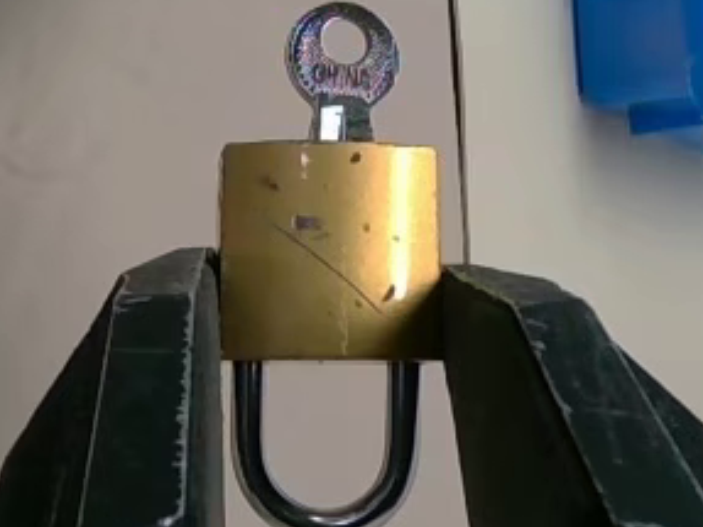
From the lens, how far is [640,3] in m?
0.394

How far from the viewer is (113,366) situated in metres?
0.075

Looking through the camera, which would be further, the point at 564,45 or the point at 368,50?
the point at 564,45

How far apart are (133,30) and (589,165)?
10.16 inches

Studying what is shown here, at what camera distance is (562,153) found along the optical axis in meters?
0.390

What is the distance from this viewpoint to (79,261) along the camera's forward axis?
0.182 metres

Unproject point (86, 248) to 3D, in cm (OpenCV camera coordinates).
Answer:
(-5.1, -0.3, 18.3)

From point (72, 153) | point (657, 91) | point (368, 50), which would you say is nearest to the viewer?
point (368, 50)

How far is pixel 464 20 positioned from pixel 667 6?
0.346ft

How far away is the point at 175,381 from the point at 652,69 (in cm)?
35.4

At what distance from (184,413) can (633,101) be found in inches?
14.18

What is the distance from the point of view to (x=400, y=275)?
0.102 m

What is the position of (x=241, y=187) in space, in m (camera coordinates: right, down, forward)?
(-0.012, -0.008, 0.104)

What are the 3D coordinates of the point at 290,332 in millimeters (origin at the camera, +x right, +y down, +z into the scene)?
(-6, 7, 101)

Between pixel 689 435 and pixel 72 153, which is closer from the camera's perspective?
pixel 689 435

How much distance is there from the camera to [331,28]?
0.112m

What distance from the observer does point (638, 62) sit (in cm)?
39.5

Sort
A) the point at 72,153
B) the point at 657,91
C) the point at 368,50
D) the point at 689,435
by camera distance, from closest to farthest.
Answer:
the point at 689,435
the point at 368,50
the point at 72,153
the point at 657,91

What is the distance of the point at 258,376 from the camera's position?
10.7cm

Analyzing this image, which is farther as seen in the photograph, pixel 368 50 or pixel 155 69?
pixel 155 69

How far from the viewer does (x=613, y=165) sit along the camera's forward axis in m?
0.440

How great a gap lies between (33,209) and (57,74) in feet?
0.091
